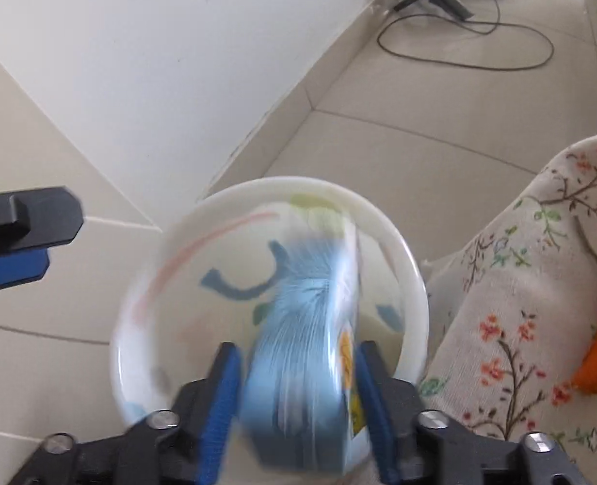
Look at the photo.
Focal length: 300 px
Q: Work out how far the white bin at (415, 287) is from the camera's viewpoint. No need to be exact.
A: 0.16 metres
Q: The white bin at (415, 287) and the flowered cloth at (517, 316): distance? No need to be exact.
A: 0.06 metres
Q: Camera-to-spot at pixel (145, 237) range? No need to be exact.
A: 0.33 metres
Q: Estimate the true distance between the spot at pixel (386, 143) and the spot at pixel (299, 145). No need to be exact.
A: 0.19 metres
